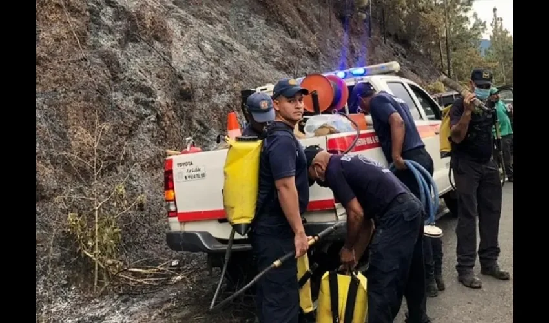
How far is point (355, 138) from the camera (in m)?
3.985
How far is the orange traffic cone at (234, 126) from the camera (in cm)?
521.5
